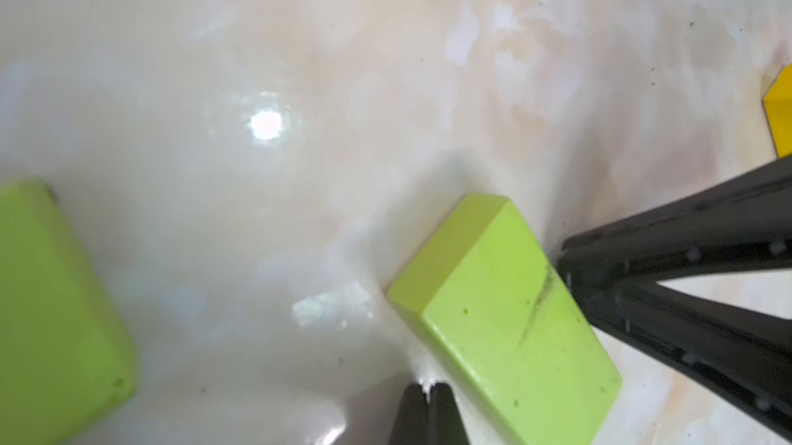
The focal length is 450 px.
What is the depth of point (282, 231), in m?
0.083
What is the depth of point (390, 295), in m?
0.092
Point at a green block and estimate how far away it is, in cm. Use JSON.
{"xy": [478, 293], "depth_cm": 8.6}
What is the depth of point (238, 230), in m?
0.079
